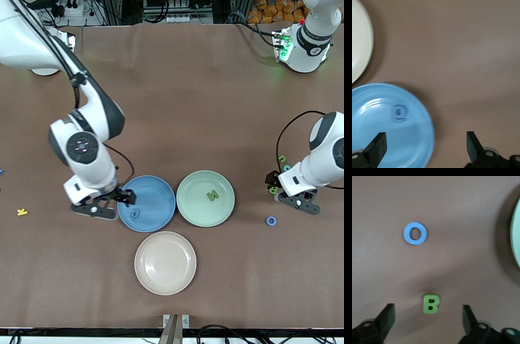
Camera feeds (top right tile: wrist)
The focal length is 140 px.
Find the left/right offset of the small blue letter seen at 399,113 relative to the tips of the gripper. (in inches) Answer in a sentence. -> The TCP must translate sideways to align with the small blue letter seen at 399,113, by 2.3 in to the left.
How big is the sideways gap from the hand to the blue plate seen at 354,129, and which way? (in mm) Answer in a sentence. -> The TCP must translate sideways to align with the blue plate seen at 354,129, by 147 mm to the left.
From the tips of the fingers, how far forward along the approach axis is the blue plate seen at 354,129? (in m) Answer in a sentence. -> The along-axis distance from the fingertips to the blue plate seen at 354,129 works out to 0.098 m.
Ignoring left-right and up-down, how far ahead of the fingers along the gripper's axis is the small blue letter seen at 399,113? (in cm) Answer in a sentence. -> The approach depth from the fingertips to the small blue letter seen at 399,113 is about 9.6 cm.
